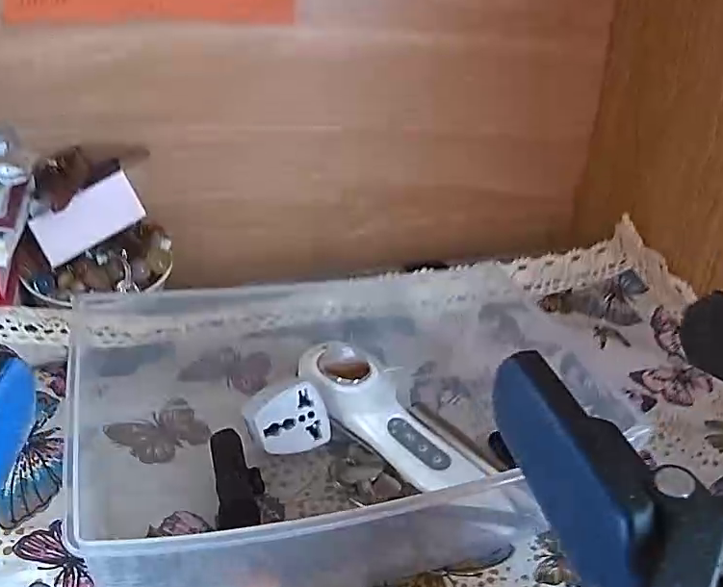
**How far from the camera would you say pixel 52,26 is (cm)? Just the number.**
32.7

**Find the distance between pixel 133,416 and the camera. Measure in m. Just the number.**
0.316

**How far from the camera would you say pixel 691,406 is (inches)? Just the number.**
15.1

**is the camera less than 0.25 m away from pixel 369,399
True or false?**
false

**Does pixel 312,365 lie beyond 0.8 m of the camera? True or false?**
false

